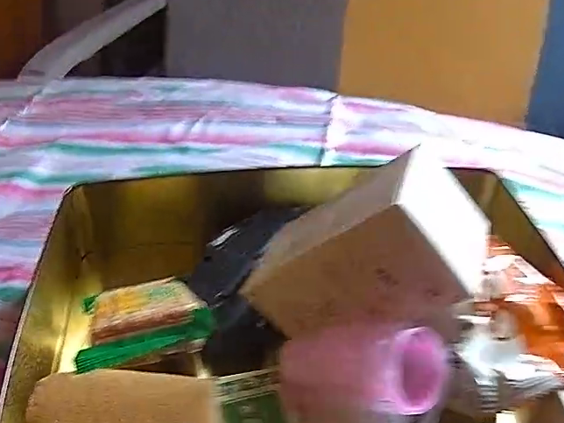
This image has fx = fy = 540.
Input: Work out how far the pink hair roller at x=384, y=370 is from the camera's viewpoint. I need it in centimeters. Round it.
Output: 19 cm
